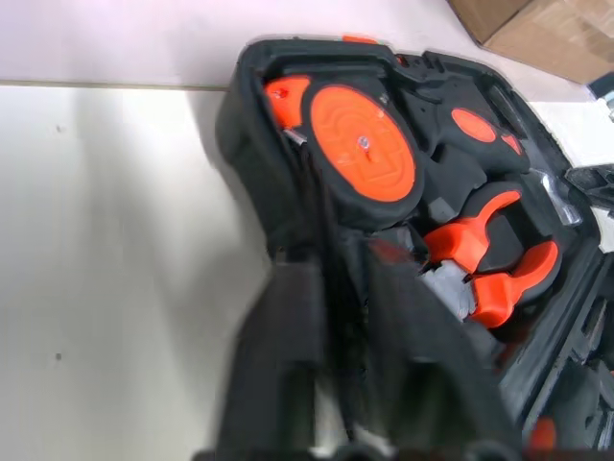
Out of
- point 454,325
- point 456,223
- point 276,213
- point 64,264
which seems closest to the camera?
point 454,325

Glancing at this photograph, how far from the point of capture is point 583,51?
0.41 metres

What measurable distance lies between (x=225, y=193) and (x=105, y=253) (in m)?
0.04

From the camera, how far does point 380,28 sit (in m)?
0.26

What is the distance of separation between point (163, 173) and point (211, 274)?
0.04 m

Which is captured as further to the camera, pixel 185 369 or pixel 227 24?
pixel 227 24

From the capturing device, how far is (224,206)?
0.13 meters

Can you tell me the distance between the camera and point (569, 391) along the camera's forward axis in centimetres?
13.4

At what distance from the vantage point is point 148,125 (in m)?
0.12

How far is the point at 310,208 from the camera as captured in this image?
0.11 meters

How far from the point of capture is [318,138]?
4.64 inches

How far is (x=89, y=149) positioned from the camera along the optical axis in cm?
11.0

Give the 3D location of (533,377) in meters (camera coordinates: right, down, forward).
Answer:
(0.075, 0.048, 0.126)

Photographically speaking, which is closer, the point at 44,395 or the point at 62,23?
the point at 44,395

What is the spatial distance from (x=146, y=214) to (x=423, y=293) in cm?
8.0

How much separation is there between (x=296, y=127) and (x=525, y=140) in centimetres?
19.0

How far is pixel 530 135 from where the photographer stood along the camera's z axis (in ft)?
0.81

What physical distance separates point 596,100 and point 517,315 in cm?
54.5

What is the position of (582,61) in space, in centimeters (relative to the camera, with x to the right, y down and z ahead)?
(31.1, -19.6, 42.9)

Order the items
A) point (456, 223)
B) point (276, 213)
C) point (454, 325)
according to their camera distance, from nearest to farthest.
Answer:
1. point (454, 325)
2. point (276, 213)
3. point (456, 223)

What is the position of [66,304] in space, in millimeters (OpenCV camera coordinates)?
(-59, 17, 92)

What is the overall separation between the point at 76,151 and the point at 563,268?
0.675 ft

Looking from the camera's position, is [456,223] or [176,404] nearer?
[176,404]
